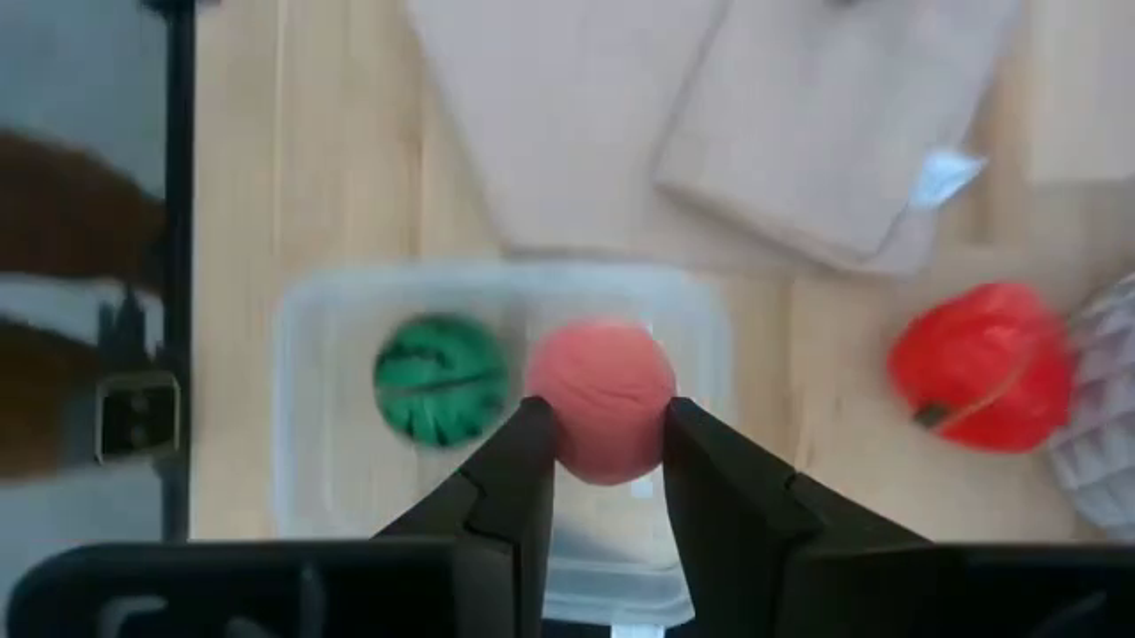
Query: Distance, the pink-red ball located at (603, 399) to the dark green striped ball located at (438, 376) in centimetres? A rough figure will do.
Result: Approximately 14 cm
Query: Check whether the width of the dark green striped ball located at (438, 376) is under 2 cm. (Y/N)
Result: N
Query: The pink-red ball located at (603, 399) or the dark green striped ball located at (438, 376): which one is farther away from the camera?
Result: The dark green striped ball
